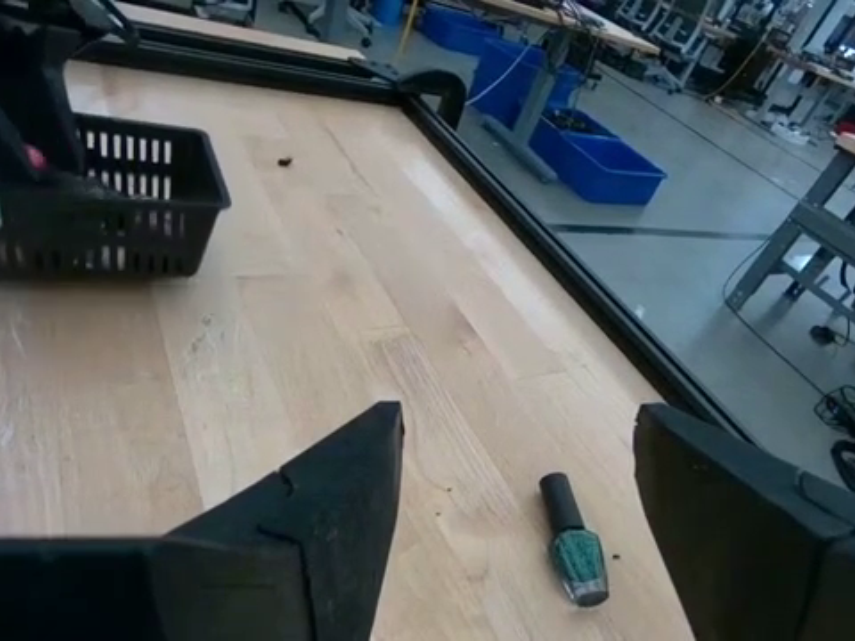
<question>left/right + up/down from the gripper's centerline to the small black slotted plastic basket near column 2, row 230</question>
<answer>21.6 centimeters to the left and 0.5 centimeters up</answer>
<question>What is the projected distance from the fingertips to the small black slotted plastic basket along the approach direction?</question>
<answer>15.8 centimeters</answer>
